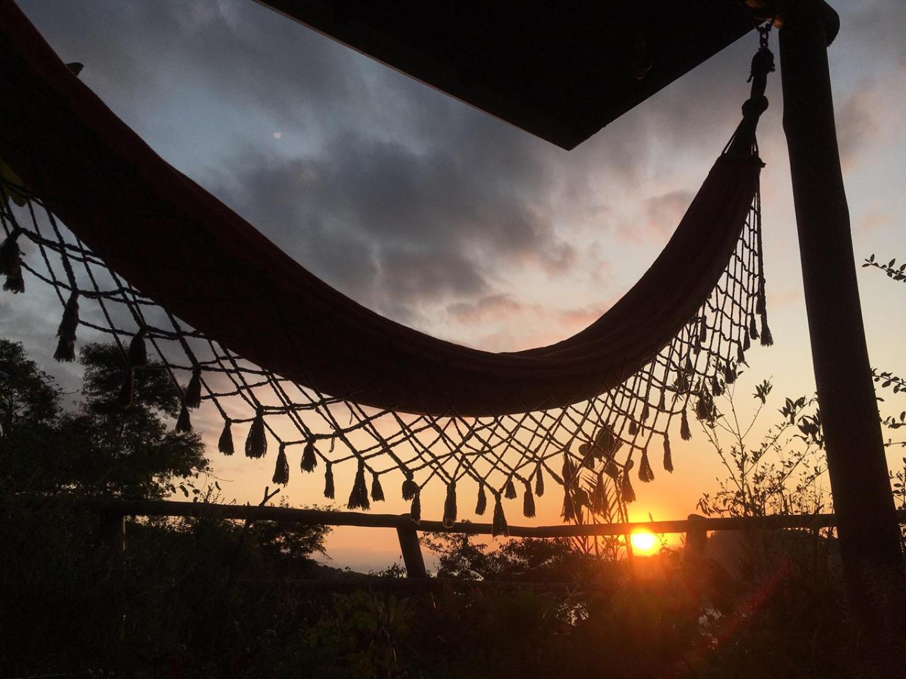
From the image, the width of the rope tassel at pixel (68, 331) is estimated at 2 cm.
At its longest, the rope tassel at pixel (68, 331) measures roughly 9 cm.
From the viewpoint of this photo, the rope tassel at pixel (68, 331) is 111 cm away.
